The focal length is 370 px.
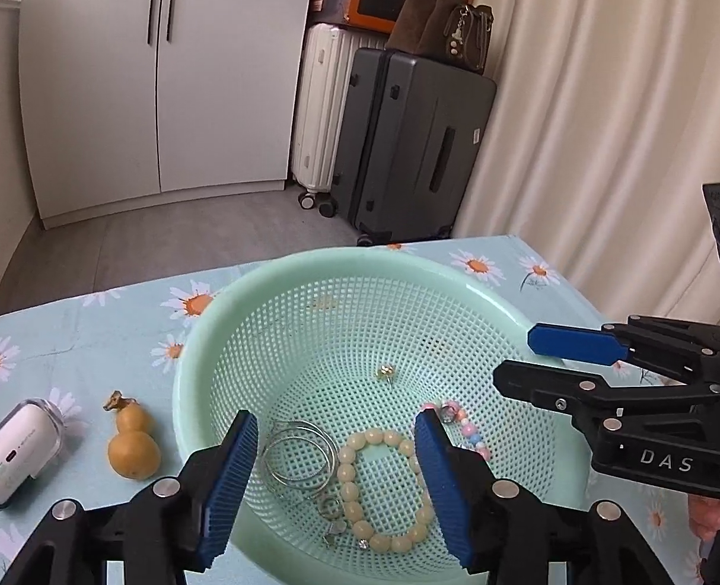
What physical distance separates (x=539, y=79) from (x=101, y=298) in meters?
1.133

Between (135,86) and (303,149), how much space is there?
0.655 m

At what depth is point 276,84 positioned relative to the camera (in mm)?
1132

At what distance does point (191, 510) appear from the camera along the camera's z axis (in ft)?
0.214

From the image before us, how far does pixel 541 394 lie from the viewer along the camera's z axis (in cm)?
13.8

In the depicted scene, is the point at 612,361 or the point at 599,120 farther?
the point at 599,120

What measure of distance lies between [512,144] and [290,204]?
2.686 feet

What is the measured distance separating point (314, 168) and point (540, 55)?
0.853 metres

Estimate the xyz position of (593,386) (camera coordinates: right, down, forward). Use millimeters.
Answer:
(93, 34, 120)

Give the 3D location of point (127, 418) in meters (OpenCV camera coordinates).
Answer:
(-0.132, 0.069, 0.169)

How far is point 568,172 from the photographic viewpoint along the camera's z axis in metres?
0.855

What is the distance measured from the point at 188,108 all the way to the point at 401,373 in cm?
120.4

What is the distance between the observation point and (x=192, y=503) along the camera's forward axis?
0.067 metres

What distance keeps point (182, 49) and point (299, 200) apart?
711 mm

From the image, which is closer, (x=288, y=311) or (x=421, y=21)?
(x=288, y=311)

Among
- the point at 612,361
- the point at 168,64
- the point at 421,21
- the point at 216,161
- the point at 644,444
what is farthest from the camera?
the point at 216,161

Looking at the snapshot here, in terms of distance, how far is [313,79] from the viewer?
110.4cm

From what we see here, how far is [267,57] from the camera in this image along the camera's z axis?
1051mm

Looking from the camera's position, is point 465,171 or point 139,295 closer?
point 139,295

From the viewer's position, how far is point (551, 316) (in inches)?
14.59

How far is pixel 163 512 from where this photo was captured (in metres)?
0.061

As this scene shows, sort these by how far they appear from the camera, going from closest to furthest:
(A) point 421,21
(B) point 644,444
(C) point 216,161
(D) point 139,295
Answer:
(B) point 644,444 < (D) point 139,295 < (A) point 421,21 < (C) point 216,161

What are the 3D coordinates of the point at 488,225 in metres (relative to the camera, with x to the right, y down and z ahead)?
(0.429, -0.227, 1.159)
